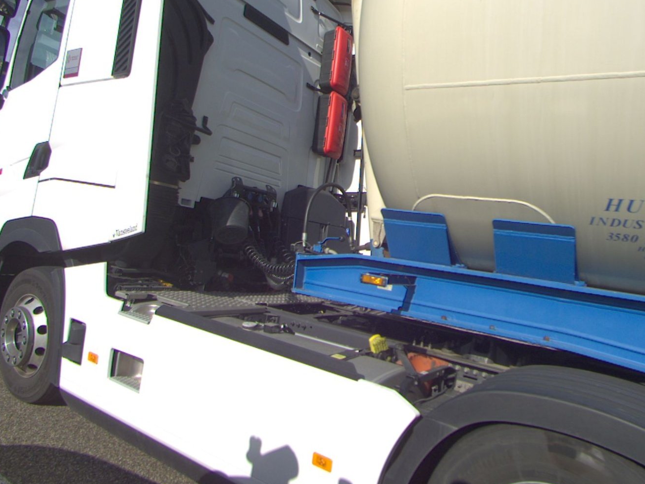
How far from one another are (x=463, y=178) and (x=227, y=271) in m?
2.51

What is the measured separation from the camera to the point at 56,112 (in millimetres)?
3737

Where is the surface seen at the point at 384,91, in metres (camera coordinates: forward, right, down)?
(2.13, 0.28, -0.64)

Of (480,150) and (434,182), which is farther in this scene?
(434,182)

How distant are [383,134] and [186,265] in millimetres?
2267

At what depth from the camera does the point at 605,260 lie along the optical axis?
6.22 ft

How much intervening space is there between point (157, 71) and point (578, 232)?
2455 mm

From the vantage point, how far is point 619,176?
5.38 ft

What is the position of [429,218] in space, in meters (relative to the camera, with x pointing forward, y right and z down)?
(2.26, 0.51, -0.11)

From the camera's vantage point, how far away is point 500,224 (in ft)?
6.79

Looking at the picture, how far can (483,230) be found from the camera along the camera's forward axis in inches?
84.3

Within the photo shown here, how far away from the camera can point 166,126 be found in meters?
3.21

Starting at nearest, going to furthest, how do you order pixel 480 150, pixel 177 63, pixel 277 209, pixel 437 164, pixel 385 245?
1. pixel 480 150
2. pixel 437 164
3. pixel 385 245
4. pixel 177 63
5. pixel 277 209

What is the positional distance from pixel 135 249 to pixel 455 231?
2.18 m

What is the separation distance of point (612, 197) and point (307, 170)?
3.31 meters

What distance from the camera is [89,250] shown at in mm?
3351

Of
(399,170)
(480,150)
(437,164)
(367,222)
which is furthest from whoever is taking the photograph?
(367,222)

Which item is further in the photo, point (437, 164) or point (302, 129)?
point (302, 129)

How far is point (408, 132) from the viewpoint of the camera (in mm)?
2092

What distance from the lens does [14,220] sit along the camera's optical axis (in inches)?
157

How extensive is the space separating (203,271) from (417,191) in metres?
1.98

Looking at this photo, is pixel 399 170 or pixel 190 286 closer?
pixel 399 170

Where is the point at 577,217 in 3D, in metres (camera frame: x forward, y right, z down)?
(1.83, 1.02, -0.09)
